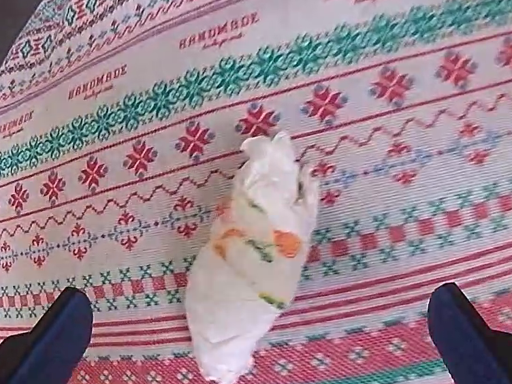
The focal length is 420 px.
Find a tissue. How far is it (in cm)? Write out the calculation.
Location: (243, 279)
Opposite edges: (208, 240), (299, 278)
Apparent size = sqrt((299 - 208)**2 + (278 - 240)**2) = 99 px
Actual size ~ 3.3 cm
Depth = focal length * actual size / apparent size = 420 * 3.3 / 99 = 14.0 cm
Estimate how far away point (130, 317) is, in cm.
17.5
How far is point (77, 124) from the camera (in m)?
0.203
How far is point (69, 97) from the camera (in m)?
0.211
